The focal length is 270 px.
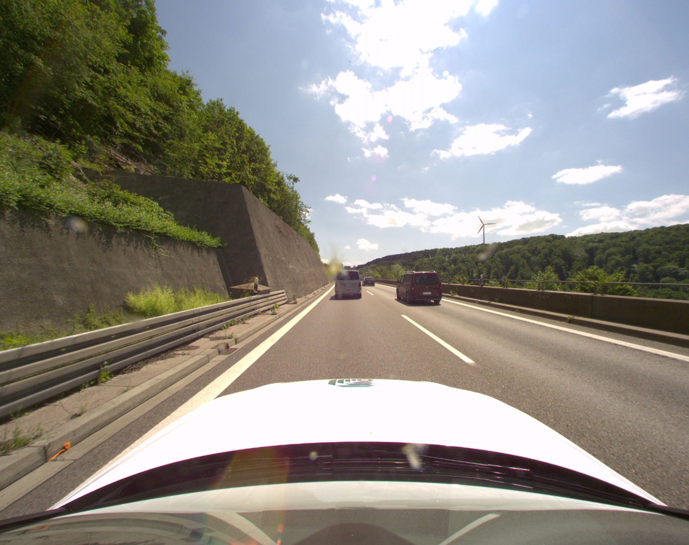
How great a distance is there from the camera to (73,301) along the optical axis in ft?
16.8

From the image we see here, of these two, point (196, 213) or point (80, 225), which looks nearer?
point (80, 225)

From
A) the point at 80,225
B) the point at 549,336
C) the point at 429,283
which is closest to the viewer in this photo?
the point at 80,225

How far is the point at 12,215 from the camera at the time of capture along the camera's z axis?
15.1 ft

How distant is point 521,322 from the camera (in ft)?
29.2

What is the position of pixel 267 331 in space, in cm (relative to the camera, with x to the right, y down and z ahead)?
(-218, 164, 775)

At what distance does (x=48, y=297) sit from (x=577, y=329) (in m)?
11.9

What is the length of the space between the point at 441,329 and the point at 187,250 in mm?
8741

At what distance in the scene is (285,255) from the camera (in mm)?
18299

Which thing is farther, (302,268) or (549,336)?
(302,268)

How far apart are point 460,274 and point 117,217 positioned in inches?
1288

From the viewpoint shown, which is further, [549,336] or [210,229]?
[210,229]

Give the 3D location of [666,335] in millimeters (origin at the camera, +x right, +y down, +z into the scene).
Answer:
(7069, 1365, 5947)

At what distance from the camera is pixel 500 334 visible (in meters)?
7.12

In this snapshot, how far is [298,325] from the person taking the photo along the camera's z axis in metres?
8.61

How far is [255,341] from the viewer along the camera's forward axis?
659cm

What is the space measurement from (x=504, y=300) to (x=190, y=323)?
43.7ft

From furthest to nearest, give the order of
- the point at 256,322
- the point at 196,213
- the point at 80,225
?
the point at 196,213 → the point at 256,322 → the point at 80,225

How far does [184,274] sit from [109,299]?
9.86 ft

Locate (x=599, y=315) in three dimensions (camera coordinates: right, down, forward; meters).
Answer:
(7.71, 1.30, 8.20)

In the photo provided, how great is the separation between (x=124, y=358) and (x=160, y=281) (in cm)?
410

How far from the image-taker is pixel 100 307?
559 cm

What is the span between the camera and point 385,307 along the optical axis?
13688mm
